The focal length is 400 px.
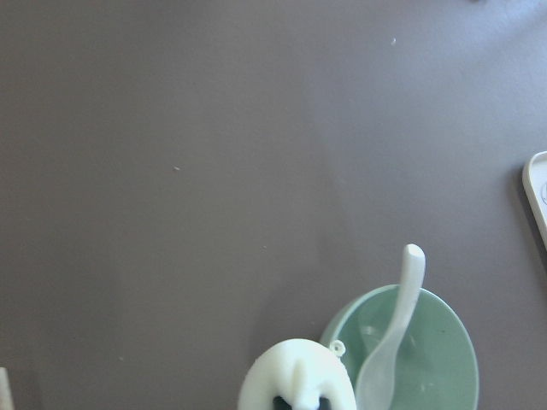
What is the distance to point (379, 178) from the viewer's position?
0.375 meters

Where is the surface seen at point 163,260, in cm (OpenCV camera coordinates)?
(-7.9, 3.8, 28.5)

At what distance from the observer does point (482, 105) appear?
1.488 feet

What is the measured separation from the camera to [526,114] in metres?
0.482

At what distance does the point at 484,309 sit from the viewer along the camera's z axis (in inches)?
15.55

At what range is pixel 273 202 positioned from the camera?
328 mm

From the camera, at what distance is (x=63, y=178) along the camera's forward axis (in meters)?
0.270

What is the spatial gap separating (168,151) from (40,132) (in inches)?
3.37

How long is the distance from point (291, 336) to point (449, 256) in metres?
0.186

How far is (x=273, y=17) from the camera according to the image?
36.4cm

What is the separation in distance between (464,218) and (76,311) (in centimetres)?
36.2

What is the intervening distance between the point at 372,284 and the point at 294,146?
0.139 meters

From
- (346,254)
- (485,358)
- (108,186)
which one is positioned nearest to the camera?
(108,186)

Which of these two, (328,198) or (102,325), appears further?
(328,198)

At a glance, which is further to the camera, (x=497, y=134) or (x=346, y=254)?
(x=497, y=134)

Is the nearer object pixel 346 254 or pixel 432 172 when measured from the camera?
pixel 346 254

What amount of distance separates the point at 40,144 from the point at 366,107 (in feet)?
0.917

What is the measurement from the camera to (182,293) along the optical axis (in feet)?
0.937

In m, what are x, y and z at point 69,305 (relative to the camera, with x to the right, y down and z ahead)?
(-0.132, 0.063, 0.257)

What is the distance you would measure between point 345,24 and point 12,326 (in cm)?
37.9

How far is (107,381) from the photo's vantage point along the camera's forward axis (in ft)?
0.842

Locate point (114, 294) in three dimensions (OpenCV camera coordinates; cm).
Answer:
(-10.7, 5.9, 26.8)

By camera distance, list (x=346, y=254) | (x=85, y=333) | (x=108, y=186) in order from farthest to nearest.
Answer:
(x=346, y=254)
(x=108, y=186)
(x=85, y=333)
